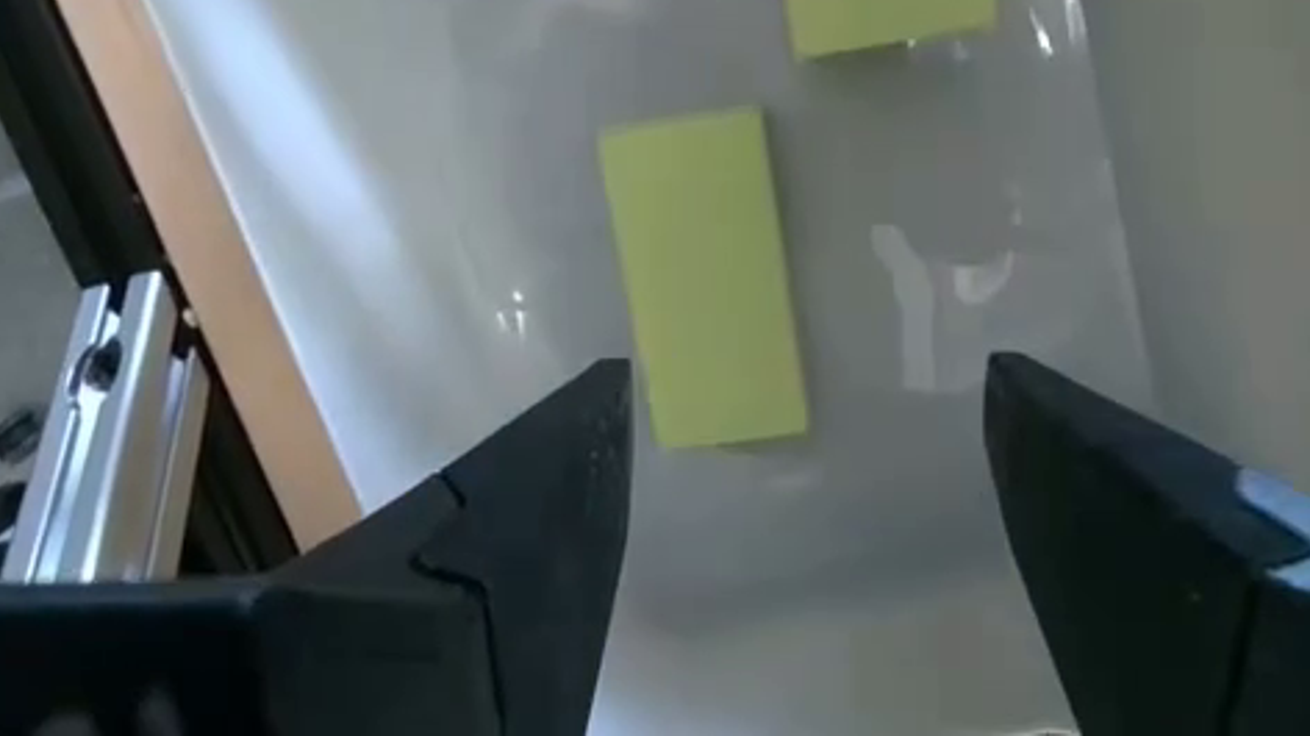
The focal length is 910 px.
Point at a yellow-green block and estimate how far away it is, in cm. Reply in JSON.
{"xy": [689, 165], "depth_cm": 16.5}
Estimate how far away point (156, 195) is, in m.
0.19
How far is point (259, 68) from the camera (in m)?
0.14
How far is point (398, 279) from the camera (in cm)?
17.7
